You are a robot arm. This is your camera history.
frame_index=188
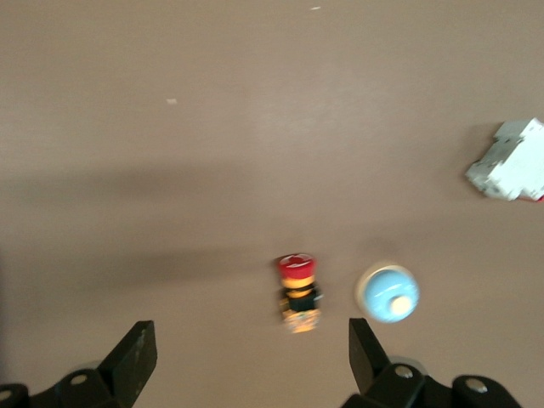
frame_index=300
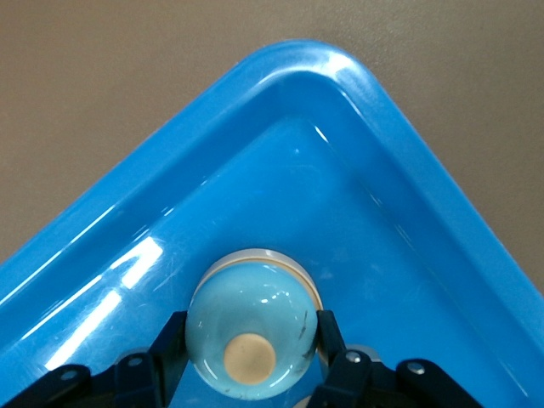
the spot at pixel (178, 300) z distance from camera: 16 cm
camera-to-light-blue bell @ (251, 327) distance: 13 cm
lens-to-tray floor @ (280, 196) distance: 16 cm
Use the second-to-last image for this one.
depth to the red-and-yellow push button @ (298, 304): 34 cm
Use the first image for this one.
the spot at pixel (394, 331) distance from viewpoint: 39 cm
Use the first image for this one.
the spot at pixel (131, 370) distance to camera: 12 cm
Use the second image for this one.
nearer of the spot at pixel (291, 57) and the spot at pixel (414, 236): The spot at pixel (291, 57)
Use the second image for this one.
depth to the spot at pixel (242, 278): 14 cm
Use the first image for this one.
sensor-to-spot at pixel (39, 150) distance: 31 cm
